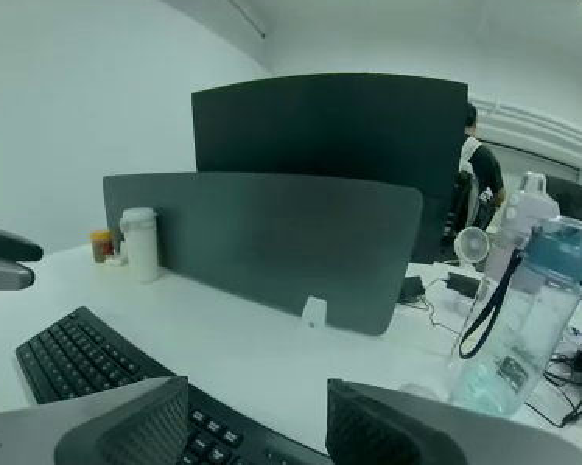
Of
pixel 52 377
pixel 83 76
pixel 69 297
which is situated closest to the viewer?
pixel 52 377

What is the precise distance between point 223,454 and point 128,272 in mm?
536

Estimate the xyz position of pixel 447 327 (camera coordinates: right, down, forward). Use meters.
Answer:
(0.332, 0.186, 0.427)

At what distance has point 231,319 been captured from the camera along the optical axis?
39.0 cm

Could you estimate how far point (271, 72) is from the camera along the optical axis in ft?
9.879

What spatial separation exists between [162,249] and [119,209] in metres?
0.207

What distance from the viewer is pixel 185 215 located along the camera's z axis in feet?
1.521

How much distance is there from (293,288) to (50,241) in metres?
1.457

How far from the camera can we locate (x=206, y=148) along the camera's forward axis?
571 mm

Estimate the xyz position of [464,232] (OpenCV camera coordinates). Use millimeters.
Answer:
(679, -16, 833)

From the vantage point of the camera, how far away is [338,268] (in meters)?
0.362

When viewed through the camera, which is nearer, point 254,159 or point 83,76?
point 254,159

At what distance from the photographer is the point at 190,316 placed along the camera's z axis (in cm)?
38.3

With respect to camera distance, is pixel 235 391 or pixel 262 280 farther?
pixel 262 280

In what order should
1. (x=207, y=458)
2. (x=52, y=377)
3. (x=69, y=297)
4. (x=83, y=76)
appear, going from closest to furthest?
(x=207, y=458) → (x=52, y=377) → (x=69, y=297) → (x=83, y=76)

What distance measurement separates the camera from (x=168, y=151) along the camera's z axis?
66.61 inches

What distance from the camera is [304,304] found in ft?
1.313

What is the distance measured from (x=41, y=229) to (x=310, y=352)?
1.519 meters

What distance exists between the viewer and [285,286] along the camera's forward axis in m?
0.407

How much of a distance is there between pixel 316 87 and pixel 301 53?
3151mm

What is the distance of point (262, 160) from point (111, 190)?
1.460ft

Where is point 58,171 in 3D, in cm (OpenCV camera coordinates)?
(-129.8, -39.9, 94.8)

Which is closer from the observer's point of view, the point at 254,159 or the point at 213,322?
the point at 213,322
